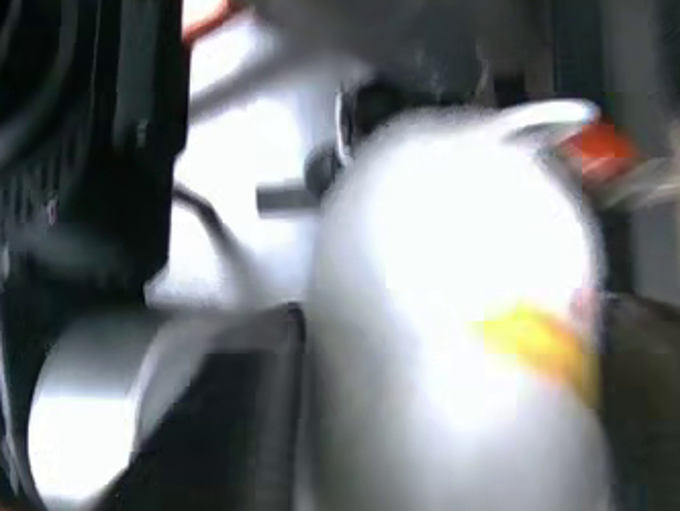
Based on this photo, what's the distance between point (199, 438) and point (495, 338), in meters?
0.032
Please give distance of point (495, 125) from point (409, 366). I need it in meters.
0.032
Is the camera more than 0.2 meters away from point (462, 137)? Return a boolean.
false
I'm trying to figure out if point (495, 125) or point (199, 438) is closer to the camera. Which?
point (199, 438)
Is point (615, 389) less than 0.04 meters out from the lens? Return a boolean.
false
